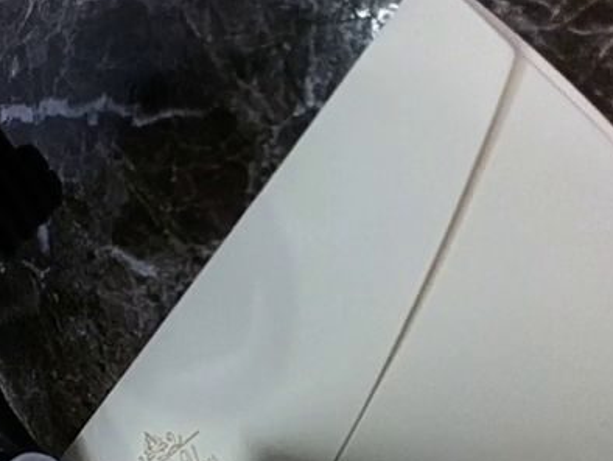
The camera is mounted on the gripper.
<question>Estimate depth: point (213, 175). Give it in centimeters. A rough figure will do. Answer in a sentence.</question>
<answer>Measured from the camera, point (213, 175) is 10 cm away.</answer>
<question>Is point (129, 201) or is point (385, 301) the farther one from the camera? Answer in a sentence.</question>
<answer>Between point (129, 201) and point (385, 301), the more distant from the lens is point (129, 201).</answer>
<question>Camera-to-point (84, 221) range in centimeters? A rough figure will do. Answer in a sentence.</question>
<answer>Point (84, 221) is at a depth of 12 cm.</answer>
<question>Is point (316, 119) more distant from the camera than 10 cm?</question>
<answer>no</answer>
<question>Has point (33, 355) got more than 10 cm of space between it and the camera?</question>
<answer>yes</answer>
<question>What's the z-distance of point (506, 457) from the camera in centimeters? A rough figure will do. Answer in a sentence.</question>
<answer>The depth of point (506, 457) is 7 cm.</answer>
<question>What's the length of the vector from point (506, 457) to point (33, 355) in centimeters? A rough figure will do. Answer in a sentence.</question>
<answer>Between point (506, 457) and point (33, 355), the distance is 14 cm.</answer>
